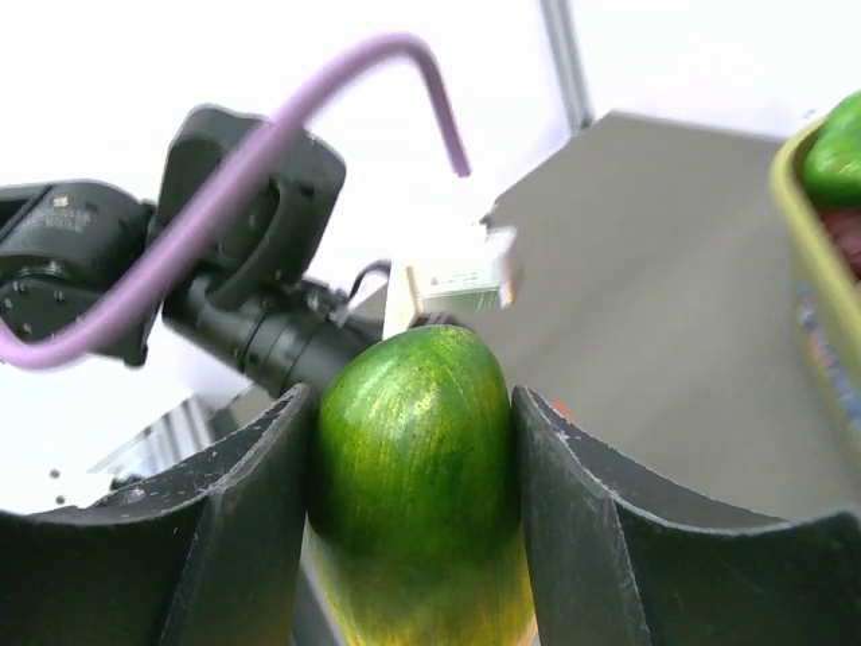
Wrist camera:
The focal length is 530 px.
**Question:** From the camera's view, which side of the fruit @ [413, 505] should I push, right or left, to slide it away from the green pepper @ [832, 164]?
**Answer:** Right.

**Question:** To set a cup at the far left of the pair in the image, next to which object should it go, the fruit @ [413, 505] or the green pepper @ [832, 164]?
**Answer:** The fruit.

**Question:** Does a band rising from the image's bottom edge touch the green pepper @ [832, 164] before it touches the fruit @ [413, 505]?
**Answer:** No.

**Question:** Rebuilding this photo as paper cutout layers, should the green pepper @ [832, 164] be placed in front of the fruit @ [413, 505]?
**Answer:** No.

